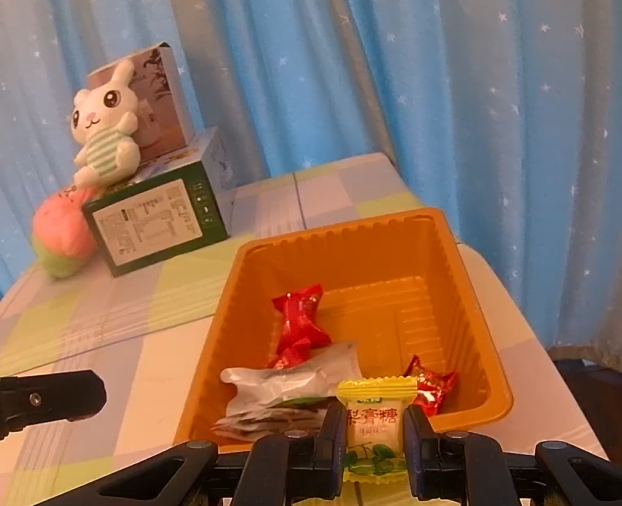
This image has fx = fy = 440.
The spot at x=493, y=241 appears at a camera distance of 92.9 cm.
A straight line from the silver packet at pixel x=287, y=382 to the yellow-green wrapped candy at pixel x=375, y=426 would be 20.4 cm long.
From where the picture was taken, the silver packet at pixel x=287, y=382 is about 32.4 cm away.
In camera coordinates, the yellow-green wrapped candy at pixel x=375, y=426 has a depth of 12.9 cm.
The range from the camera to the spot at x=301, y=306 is 41.3 cm.
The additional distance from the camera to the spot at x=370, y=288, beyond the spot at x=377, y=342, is 7.1 cm.
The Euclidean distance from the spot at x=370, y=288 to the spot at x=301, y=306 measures 9.0 cm.
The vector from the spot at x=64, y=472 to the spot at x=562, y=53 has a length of 99.9 cm.
